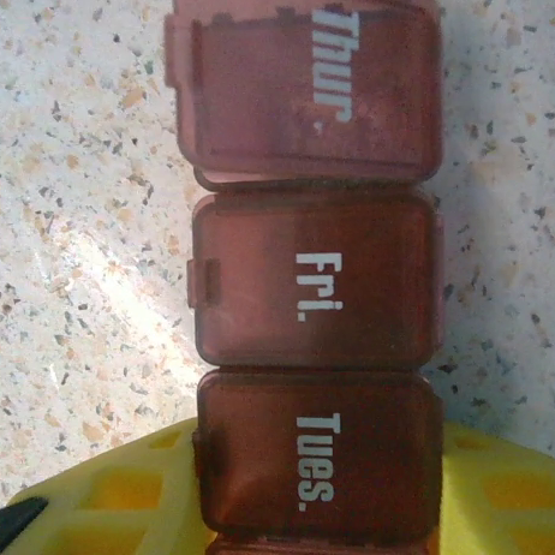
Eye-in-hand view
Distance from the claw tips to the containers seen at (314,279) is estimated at 39 mm.
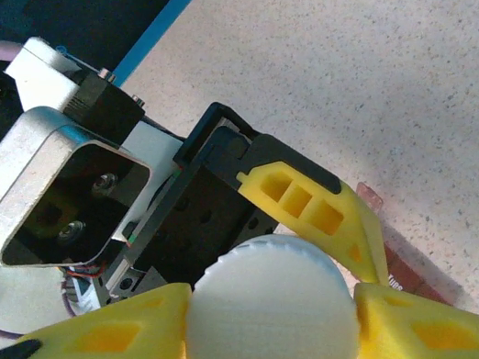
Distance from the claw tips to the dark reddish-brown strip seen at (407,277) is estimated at 235 mm.
